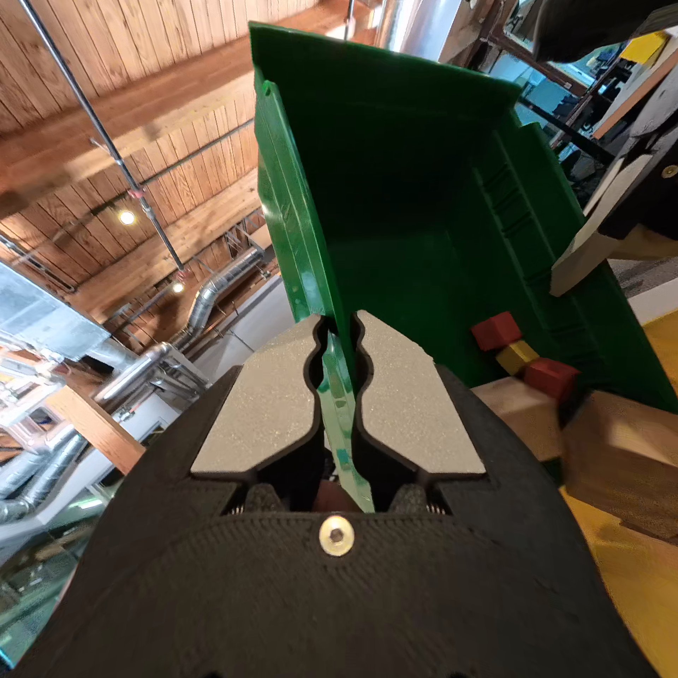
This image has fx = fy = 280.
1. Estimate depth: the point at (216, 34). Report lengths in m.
Its depth is about 2.298m.
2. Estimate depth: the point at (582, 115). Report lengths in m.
Its depth is about 3.642m.
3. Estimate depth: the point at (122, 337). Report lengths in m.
Its depth is about 3.545m.
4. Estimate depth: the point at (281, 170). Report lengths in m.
Its depth is about 0.154m.
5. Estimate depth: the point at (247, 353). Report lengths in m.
Its depth is about 4.694m.
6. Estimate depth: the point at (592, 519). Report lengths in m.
Its depth is about 0.239m.
